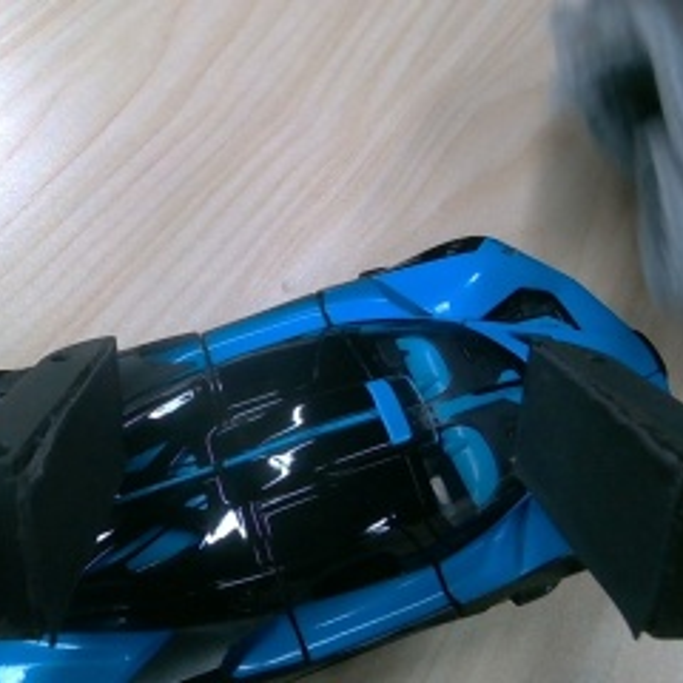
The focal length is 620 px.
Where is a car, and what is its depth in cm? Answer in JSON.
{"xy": [331, 522], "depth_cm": 8.5}
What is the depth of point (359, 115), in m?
0.18
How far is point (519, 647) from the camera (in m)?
0.12
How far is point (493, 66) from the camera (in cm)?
18.8
